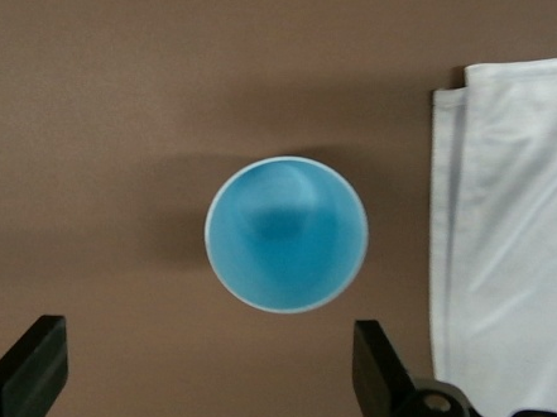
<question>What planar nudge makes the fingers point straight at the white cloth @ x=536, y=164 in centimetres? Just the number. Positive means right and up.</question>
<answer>(+19.7, +4.4)</answer>
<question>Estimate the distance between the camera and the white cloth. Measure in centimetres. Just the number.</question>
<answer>30.8</answer>
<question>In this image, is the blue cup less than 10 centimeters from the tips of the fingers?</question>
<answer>No</answer>
